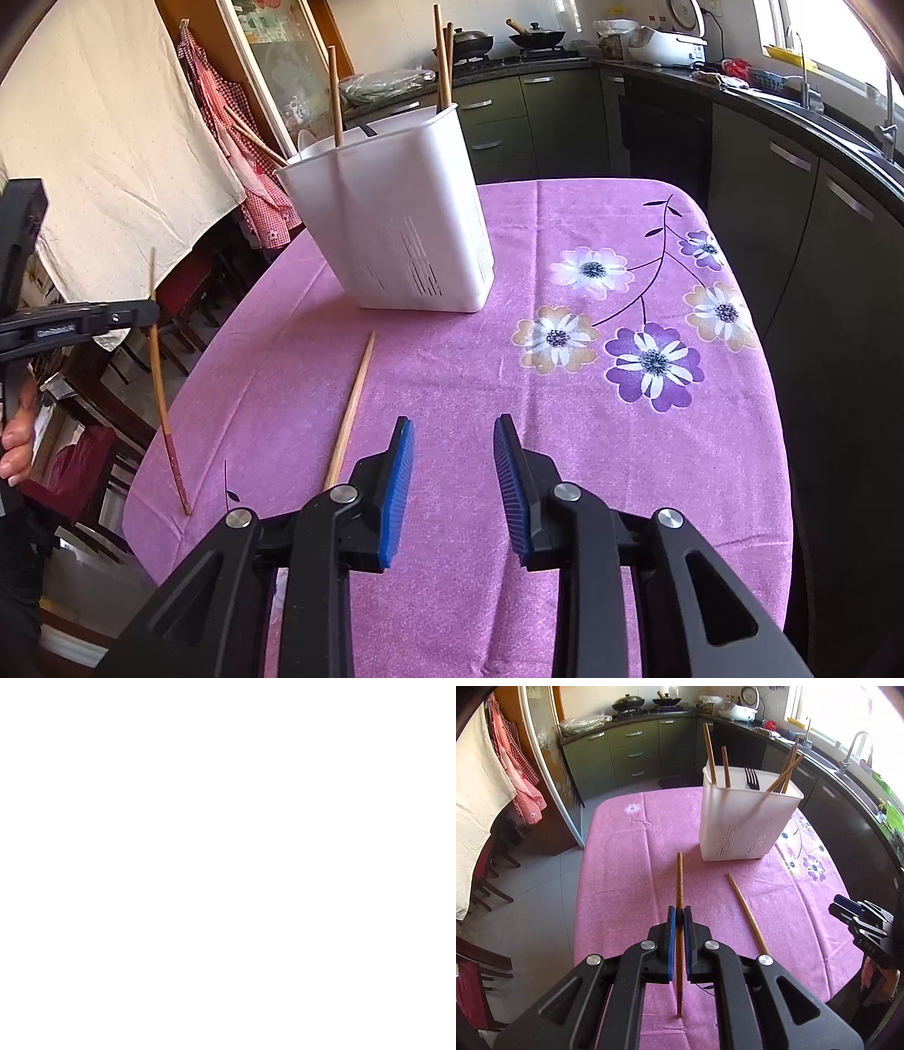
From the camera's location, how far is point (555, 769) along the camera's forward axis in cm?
84.7

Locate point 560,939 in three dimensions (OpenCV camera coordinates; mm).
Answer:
(-769, 459, 869)

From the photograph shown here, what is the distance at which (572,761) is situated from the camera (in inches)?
42.99

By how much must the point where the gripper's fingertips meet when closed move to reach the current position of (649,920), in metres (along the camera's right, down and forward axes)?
(-0.045, 0.044, 0.127)

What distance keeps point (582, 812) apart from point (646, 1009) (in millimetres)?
1792

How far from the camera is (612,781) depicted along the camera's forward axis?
1.48 metres

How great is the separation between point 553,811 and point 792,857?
4.170ft

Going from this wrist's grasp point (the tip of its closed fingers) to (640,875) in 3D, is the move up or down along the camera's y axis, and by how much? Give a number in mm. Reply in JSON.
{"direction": "up", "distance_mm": 23}

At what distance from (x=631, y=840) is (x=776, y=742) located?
3.363ft

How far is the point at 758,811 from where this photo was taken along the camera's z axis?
0.678ft

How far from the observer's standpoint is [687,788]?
1.459ft

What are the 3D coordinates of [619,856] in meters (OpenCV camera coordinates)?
(-0.113, -0.026, 0.322)

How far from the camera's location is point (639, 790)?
164.2cm

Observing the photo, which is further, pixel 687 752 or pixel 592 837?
pixel 687 752

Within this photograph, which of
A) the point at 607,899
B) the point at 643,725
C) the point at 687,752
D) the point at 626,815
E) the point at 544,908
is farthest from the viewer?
the point at 687,752

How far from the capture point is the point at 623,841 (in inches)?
13.47

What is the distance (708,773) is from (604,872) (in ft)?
0.80

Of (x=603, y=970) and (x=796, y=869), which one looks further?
(x=796, y=869)

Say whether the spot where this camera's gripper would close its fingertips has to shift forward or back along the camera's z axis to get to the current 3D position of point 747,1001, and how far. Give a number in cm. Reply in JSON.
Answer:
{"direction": "back", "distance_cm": 8.8}

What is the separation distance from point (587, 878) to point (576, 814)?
131.2cm

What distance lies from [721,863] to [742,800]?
5.62 inches

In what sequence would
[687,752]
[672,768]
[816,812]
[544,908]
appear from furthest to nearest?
[672,768] → [687,752] → [544,908] → [816,812]

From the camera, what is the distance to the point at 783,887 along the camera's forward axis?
0.28 meters

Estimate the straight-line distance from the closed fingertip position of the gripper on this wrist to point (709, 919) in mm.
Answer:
143

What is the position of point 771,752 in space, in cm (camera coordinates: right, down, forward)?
(57.2, -72.4, 76.1)

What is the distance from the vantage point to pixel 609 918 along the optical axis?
0.26m

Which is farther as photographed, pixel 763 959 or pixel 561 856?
pixel 561 856
